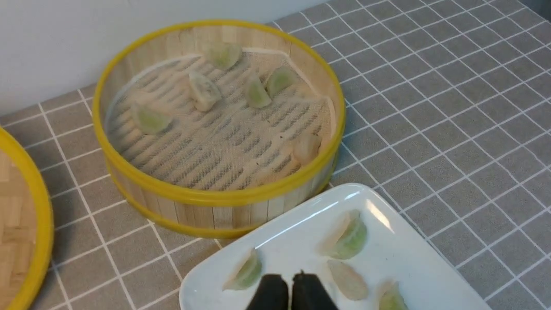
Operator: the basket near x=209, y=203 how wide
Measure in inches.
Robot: 10.3 inches
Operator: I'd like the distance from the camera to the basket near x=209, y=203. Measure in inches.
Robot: 16.4 inches
